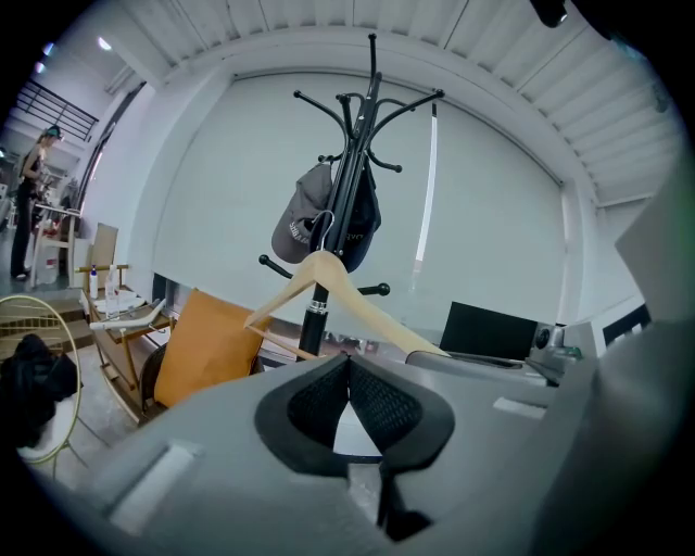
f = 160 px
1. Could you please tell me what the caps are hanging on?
On the black coat stand
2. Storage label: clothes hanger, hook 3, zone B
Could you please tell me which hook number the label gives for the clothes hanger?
The label gives hook 3 for the clothes hanger.
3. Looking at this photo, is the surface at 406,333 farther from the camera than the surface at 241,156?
no
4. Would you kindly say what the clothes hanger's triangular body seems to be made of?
It seems to be made of light-coloured wood.
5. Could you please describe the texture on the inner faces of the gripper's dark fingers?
The inner faces have a fine, repeating textured pattern.
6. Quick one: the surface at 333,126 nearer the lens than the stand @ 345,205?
no
